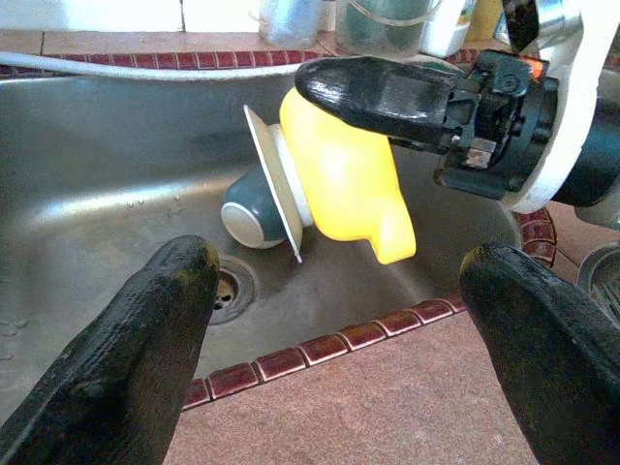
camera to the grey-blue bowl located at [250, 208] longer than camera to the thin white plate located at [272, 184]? Yes
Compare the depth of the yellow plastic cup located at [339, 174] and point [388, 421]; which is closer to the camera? Point [388, 421] is the nearer one.
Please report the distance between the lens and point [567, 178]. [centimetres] Point [567, 178] sits about 15.7 centimetres away.
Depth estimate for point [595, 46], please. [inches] That's 5.6 inches.
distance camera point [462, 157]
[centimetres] About 15.9 centimetres from the camera.
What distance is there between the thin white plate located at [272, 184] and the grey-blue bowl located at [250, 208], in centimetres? Just about 17.3 centimetres.
